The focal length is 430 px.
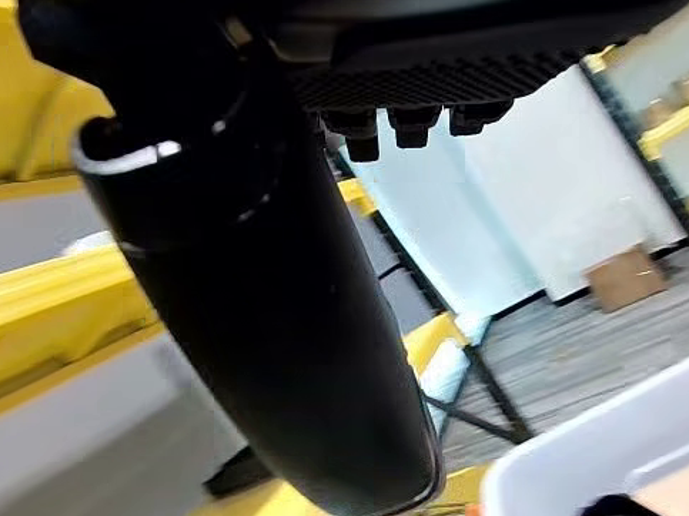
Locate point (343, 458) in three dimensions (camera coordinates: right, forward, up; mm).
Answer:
(0, 83, -39)

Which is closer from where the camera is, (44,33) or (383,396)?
(44,33)

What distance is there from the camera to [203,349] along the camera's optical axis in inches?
2.68

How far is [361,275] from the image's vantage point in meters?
0.072

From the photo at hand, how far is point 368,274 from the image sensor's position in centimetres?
7.5

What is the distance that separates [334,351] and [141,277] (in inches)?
1.21

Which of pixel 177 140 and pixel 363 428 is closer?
pixel 177 140

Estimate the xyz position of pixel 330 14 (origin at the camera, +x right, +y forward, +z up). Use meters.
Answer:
(-0.002, 0.052, 0.029)

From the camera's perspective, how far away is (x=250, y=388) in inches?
2.79

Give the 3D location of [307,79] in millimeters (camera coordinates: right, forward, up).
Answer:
(-5, 65, 27)

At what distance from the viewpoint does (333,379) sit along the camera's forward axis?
0.072m

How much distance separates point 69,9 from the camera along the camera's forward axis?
51mm

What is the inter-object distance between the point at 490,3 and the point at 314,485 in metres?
0.089

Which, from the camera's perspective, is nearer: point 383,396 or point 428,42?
point 428,42

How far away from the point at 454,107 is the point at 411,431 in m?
0.078

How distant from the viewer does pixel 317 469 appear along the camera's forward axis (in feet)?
0.278

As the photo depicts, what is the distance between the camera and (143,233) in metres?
0.058

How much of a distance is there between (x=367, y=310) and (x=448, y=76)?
0.040m

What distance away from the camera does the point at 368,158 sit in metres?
0.127

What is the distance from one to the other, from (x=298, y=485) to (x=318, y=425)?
0.023 meters

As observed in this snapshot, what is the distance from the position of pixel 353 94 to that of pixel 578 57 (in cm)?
3.5
